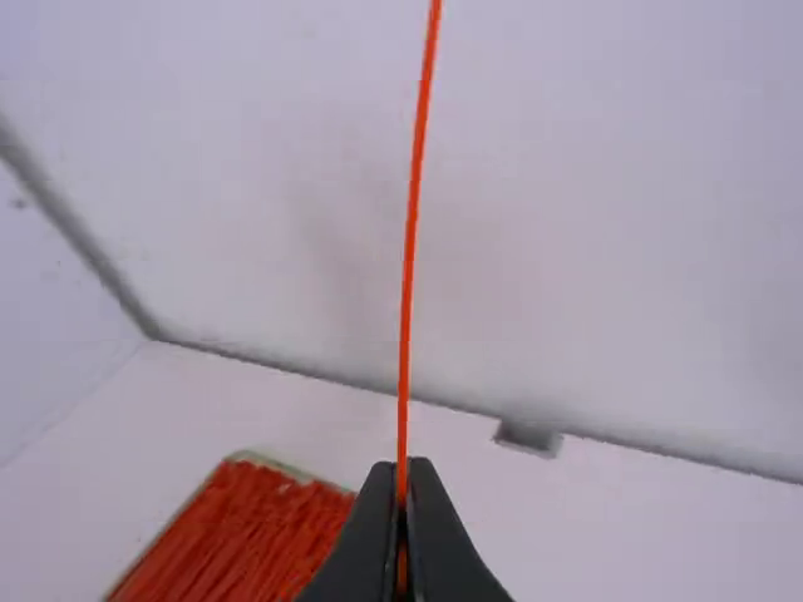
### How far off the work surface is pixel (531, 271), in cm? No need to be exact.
Approx. 18 cm.

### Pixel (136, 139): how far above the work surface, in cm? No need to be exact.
Approx. 35 cm.

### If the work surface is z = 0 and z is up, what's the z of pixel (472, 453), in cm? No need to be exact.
Approx. 0 cm.

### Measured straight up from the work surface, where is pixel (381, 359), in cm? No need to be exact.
Approx. 4 cm.

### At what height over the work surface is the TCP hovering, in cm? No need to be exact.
Approx. 34 cm.

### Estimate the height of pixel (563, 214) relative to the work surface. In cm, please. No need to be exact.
Approx. 23 cm.

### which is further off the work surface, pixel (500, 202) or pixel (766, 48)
Pixel (766, 48).

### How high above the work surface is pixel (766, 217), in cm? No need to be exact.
Approx. 23 cm.

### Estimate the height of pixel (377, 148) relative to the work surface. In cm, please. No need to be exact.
Approx. 30 cm.

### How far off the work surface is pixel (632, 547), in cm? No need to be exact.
Approx. 0 cm.

